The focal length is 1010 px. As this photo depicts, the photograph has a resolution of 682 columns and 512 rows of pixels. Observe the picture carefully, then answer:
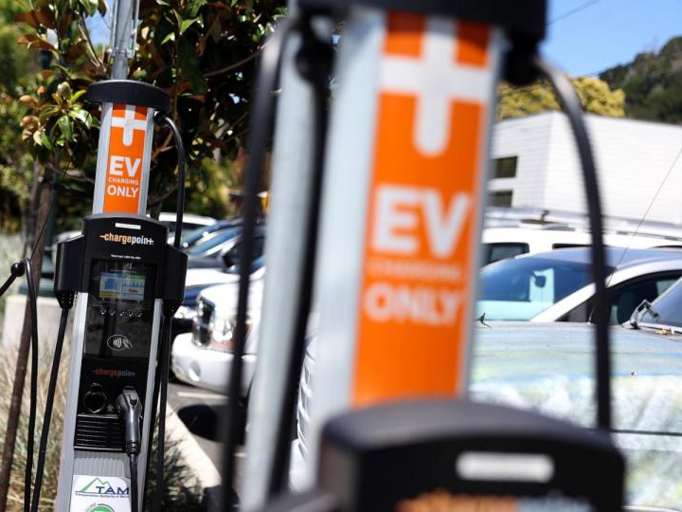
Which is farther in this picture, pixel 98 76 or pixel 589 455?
pixel 98 76

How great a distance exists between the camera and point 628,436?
2962 mm

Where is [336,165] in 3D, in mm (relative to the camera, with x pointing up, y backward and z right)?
(113, -1263, -5)

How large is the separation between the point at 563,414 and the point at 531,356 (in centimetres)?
40

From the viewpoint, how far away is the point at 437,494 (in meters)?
1.12

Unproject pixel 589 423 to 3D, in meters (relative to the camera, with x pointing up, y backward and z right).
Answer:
(-0.49, -3.00, 0.73)

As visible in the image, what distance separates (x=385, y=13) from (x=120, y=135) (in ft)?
11.1

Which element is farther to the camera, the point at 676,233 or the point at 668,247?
the point at 676,233

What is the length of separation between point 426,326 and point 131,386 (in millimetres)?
3456

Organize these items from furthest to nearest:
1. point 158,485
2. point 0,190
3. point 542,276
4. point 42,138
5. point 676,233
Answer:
1. point 0,190
2. point 676,233
3. point 542,276
4. point 42,138
5. point 158,485

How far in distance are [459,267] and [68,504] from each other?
11.7 feet

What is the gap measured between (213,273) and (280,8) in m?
6.23

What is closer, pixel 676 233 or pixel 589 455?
pixel 589 455

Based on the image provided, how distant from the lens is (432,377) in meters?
1.22

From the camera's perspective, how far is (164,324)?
462 centimetres

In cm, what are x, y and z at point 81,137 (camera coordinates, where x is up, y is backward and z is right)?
(63, -532, -137)

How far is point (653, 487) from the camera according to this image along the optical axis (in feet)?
9.46

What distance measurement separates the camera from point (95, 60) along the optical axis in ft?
18.2

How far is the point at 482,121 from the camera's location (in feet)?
4.12

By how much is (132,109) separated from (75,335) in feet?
3.36

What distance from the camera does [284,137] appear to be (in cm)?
155

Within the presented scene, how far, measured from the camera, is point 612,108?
172 ft

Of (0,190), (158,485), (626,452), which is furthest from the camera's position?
(0,190)
